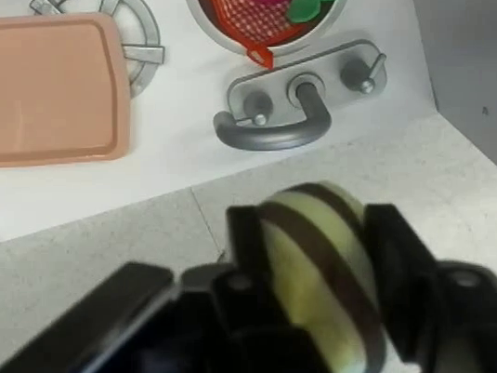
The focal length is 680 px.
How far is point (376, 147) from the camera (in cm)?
115.7
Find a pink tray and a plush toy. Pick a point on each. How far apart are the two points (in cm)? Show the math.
Pink tray: pixel (18, 93), depth ≈ 68.6 cm
Plush toy: pixel (319, 284), depth ≈ 15.4 cm
Gap in the image plane ≈ 23.6 cm
Depth gap = 68.6 - 15.4 = 53.2 cm
Straight-line distance = √(gap in the image plane² + depth gap²) = √(23.6² + 53.2²) = 58.2 cm
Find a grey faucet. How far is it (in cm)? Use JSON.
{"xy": [279, 136], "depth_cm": 55.9}
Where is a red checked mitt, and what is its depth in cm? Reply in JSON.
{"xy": [246, 14], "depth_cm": 68.0}
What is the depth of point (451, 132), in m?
1.137
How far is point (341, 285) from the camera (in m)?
0.155
